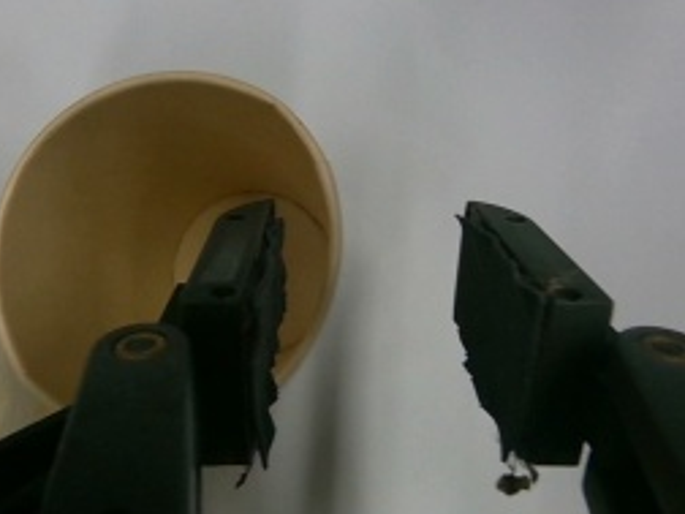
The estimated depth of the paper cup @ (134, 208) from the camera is 16.2 cm.
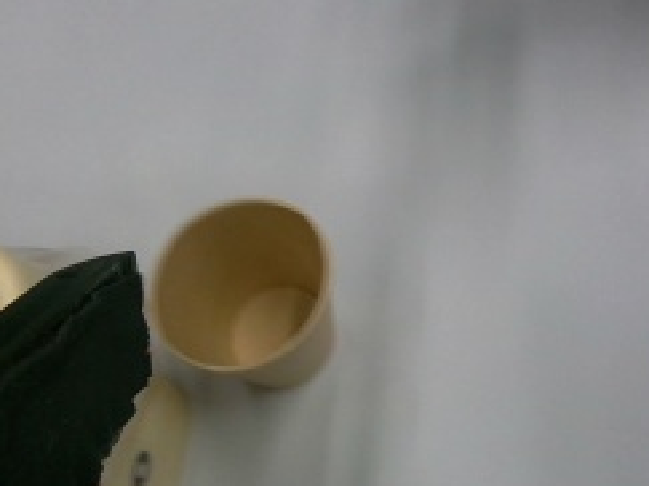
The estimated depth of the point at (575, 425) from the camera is 26.2 cm.
